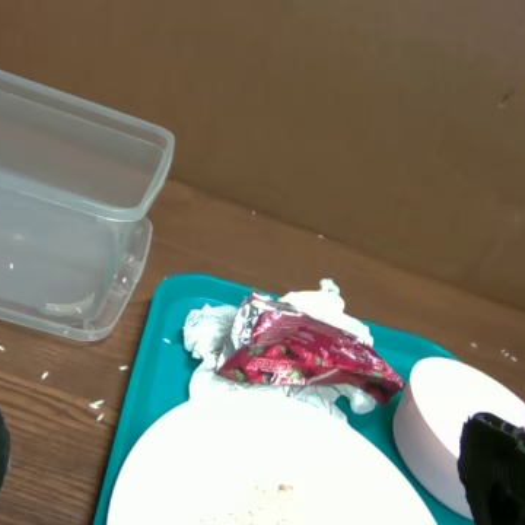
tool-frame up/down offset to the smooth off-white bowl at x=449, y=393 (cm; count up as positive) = -15.7
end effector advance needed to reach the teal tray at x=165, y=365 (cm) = 19.6
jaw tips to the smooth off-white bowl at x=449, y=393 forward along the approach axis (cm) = 19.0
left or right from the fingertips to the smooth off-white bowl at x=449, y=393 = right
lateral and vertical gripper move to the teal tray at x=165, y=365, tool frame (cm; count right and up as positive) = -5.0, -13.7
